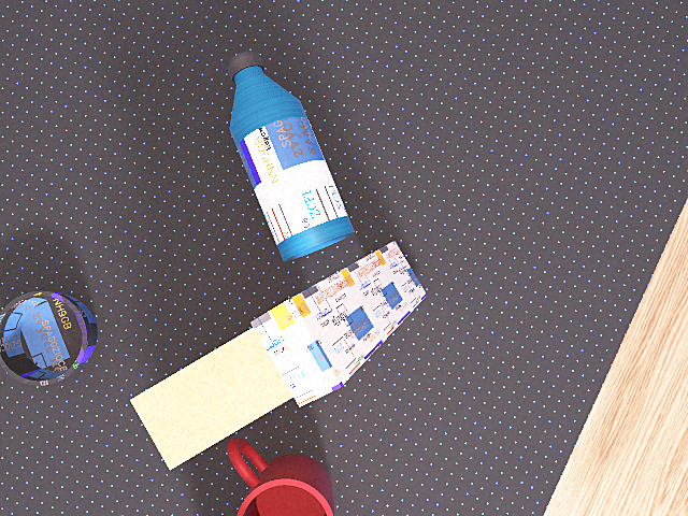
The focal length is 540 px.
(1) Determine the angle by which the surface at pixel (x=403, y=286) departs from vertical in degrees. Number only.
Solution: 26
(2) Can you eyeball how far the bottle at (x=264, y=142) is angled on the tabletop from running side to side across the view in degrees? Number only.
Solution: 68
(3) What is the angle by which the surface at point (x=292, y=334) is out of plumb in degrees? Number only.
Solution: 64
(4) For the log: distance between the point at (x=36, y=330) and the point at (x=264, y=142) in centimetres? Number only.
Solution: 27.7
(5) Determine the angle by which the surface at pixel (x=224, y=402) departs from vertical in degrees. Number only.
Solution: 90
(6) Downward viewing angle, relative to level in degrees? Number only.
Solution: 88
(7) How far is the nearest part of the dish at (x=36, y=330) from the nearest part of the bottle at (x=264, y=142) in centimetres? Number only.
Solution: 18.0
